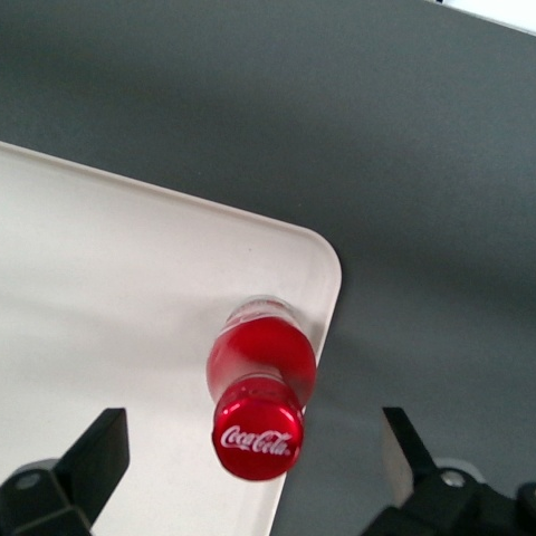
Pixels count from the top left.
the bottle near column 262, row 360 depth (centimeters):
18.6
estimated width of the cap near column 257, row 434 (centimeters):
2.9
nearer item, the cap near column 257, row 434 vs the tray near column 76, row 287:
cap
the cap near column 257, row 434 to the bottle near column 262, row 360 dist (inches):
1.9
